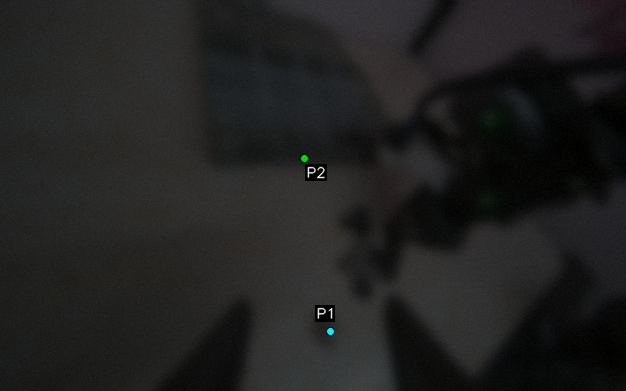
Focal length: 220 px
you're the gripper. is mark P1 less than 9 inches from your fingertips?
yes
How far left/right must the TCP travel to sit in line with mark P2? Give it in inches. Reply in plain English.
Estimate: 0.5 inches left.
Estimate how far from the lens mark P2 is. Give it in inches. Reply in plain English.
Estimated at 12.2 inches.
